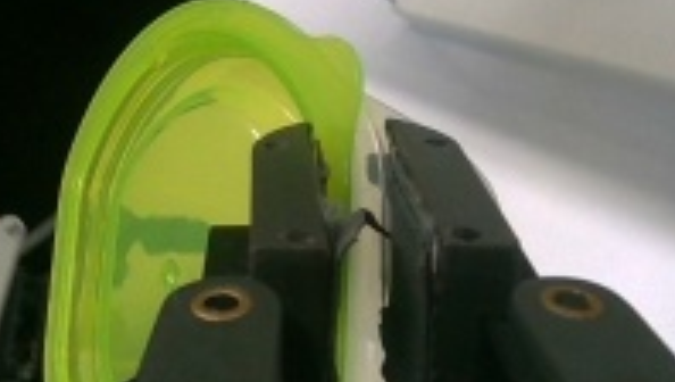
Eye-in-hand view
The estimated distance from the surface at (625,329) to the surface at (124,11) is 119.8 cm.
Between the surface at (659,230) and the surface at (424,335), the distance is 20.3 cm.
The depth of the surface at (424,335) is 8.3 cm.
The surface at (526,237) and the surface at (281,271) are 22.8 cm apart.
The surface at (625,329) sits 7.1 cm from the camera.
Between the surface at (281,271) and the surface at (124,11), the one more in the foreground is the surface at (281,271).
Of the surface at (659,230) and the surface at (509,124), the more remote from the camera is the surface at (509,124).
